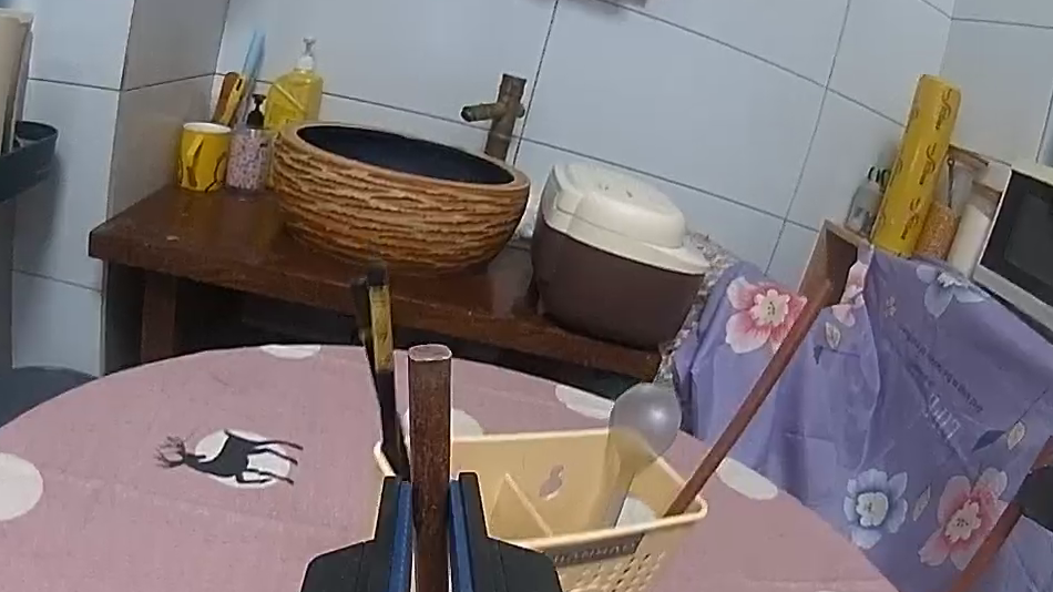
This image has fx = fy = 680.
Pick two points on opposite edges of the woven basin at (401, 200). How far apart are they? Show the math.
Actual span ≈ 35.5 cm
Opposite edges: (270, 172), (515, 229)
Apparent span = √((515 - 270)² + (229 - 172)²) = 252 px
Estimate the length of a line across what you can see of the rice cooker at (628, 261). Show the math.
Actual span ≈ 23.1 cm
Opposite edges: (534, 232), (700, 284)
Apparent span = √((700 - 534)² + (284 - 232)²) = 174 px
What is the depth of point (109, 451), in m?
0.452
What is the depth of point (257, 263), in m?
0.856
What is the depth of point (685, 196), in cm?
128.3
